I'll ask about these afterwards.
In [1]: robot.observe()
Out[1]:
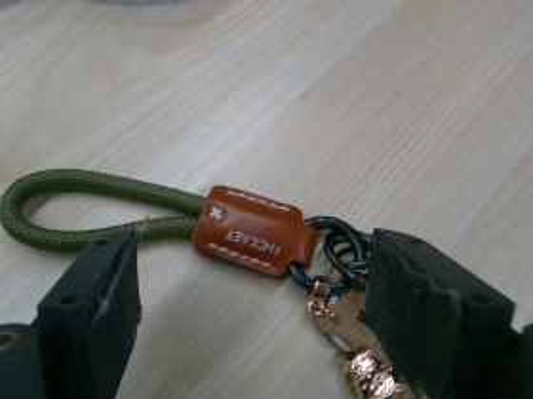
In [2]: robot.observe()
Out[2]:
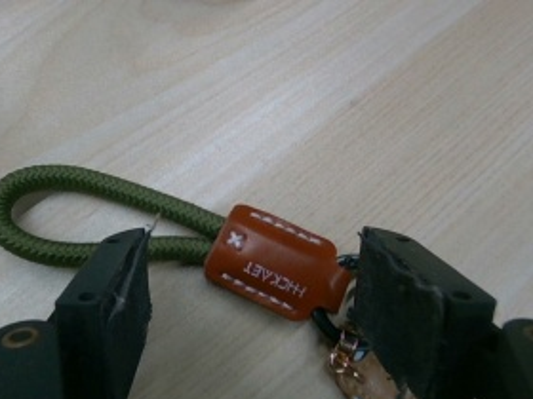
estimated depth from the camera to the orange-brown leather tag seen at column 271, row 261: 4 inches
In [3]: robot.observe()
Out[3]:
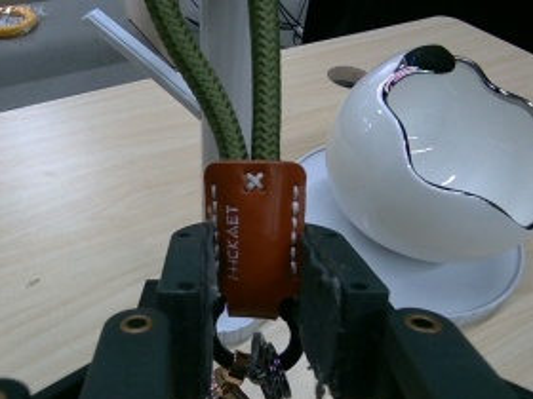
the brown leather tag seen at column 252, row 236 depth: 4 inches
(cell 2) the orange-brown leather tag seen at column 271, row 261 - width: 1 inch
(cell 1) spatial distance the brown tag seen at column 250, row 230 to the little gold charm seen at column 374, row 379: 2 inches
